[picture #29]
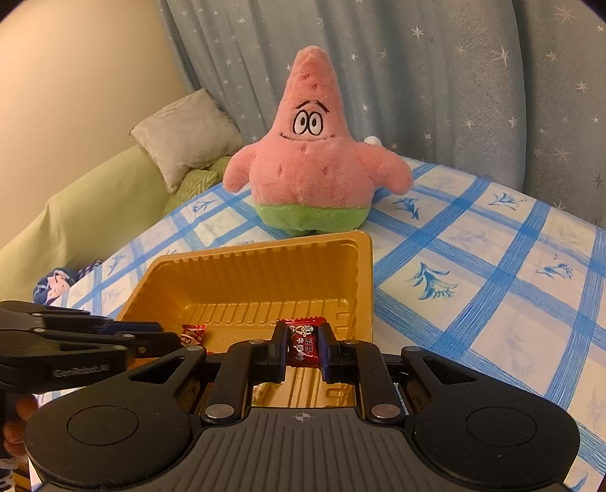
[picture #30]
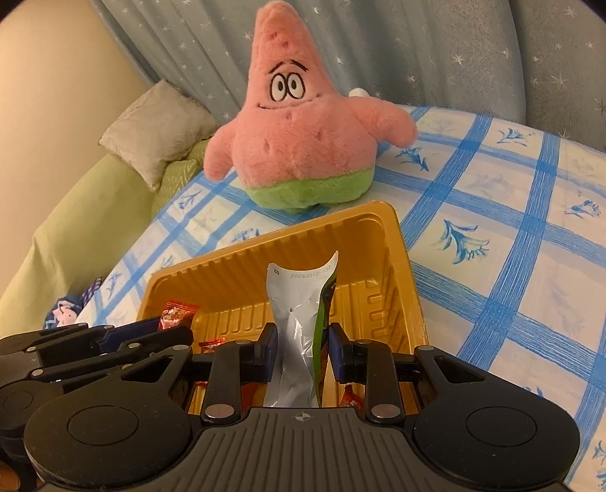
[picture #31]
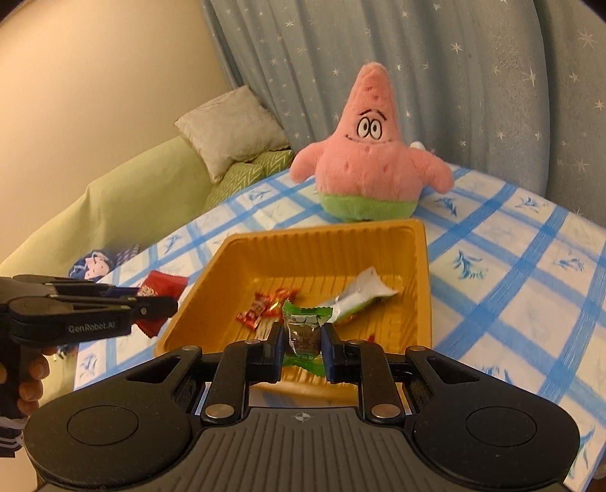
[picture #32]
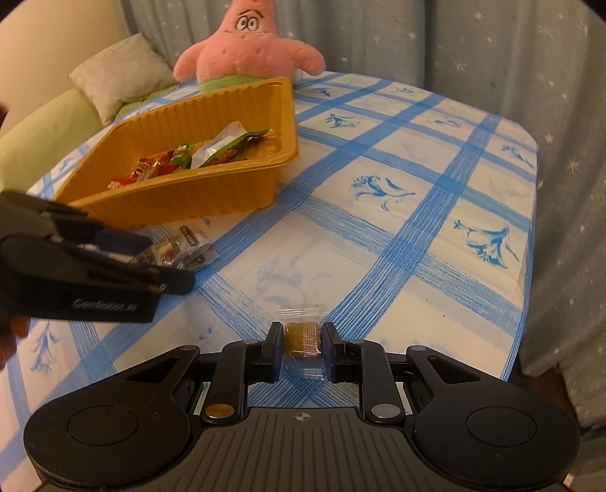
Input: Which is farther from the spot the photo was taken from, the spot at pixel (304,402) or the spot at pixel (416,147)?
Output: the spot at pixel (416,147)
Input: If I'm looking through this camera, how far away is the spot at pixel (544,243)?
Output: 54.2 centimetres
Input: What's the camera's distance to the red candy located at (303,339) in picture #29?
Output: 13.1 centimetres
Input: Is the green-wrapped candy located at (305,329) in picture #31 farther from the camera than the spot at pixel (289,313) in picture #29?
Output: nope
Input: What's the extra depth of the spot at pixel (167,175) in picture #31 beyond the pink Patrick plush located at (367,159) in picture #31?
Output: 88.9 centimetres
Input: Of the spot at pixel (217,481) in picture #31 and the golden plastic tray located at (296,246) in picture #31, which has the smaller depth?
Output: the spot at pixel (217,481) in picture #31
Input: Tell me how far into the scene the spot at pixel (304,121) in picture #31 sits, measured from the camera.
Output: 113.5 centimetres
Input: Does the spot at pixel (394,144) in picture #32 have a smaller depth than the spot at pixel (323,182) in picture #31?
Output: yep
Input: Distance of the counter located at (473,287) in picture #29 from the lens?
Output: 25.9 centimetres
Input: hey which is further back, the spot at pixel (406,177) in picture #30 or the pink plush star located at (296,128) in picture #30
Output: the spot at pixel (406,177) in picture #30
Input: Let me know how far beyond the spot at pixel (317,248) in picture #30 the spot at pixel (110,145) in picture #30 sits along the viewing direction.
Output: 74.0 centimetres
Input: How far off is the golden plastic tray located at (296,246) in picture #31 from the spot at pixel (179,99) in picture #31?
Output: 143.4 centimetres
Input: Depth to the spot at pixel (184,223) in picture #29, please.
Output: 54.0 centimetres
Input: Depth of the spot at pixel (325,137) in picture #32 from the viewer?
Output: 33.1 centimetres
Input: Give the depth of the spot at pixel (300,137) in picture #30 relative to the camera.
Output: 24.8 centimetres
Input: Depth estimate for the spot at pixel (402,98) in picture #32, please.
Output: 43.0 centimetres
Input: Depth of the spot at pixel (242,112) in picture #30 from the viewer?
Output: 28.1 centimetres
